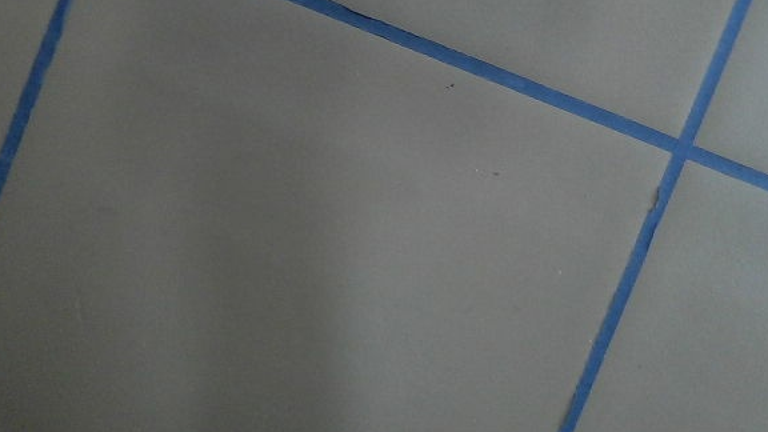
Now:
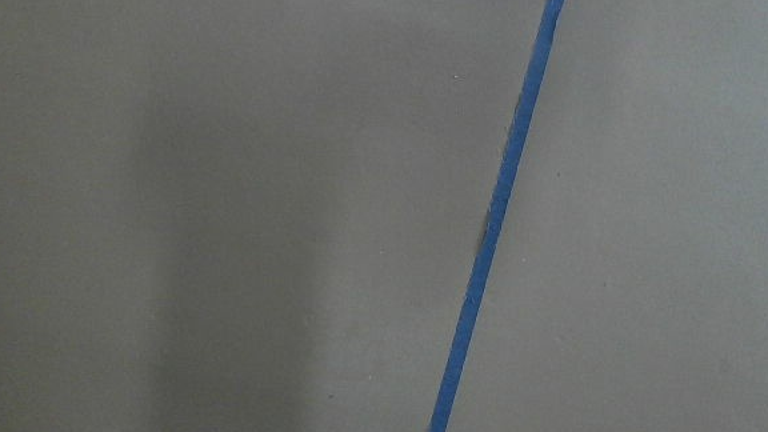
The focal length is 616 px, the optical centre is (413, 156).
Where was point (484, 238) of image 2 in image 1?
[567, 416]
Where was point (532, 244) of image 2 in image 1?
[608, 425]
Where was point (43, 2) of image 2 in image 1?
[196, 169]
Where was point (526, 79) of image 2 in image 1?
[621, 280]
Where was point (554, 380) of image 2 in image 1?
out of view
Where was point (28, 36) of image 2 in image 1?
[178, 199]
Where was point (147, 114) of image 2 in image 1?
[280, 279]
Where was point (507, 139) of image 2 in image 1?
[598, 331]
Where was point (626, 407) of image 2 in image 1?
out of view
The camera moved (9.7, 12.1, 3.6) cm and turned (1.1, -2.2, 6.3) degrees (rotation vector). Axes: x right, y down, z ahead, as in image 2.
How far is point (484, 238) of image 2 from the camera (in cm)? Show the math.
Same point in image 1: (567, 416)
Lens distortion: small
With the camera's turn undone = (567, 416) rotated by (-1.1, 2.2, -6.3) degrees = (623, 413)
Parallax in y = 413 - 238 = 175 px
Pixels from centre = 413 - 156 = 257 px
Depth = (focal length × move down - pixels from centre × move ahead) / parallax = (616 × 12.1 - 257 × 3.6) / 175 = (7453.6 - 925.2) / 175 = 6528.4 / 175 = 37.3 cm
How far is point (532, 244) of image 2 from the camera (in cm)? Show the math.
Same point in image 1: (608, 425)
Lens distortion: small
With the camera's turn undone = (608, 425) rotated by (-1.1, 2.2, -6.3) degrees = (666, 418)
Parallax in y = 418 - 244 = 174 px
Pixels from centre = 418 - 156 = 262 px
Depth = (focal length × move down - pixels from centre × move ahead) / parallax = (616 × 12.1 - 262 × 3.6) / 174 = (7453.6 - 943.2) / 174 = 6510.4 / 174 = 37.4 cm
